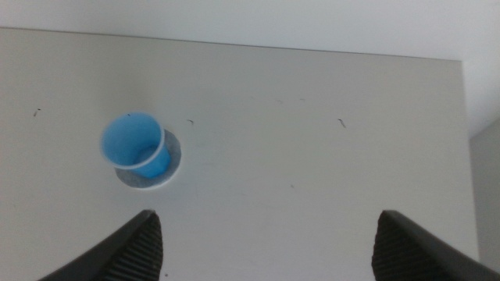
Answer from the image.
(1) What advance is still needed to bring the fingertips level with the cup at (134, 144)? Answer in centimeters.
Solution: 32 centimeters
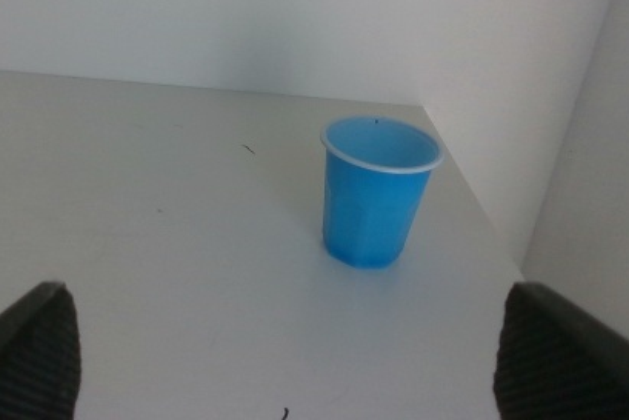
(2) What advance is still needed to bring the fingertips level with the cup at (379, 193)? Answer in centimeters.
Solution: 25 centimeters
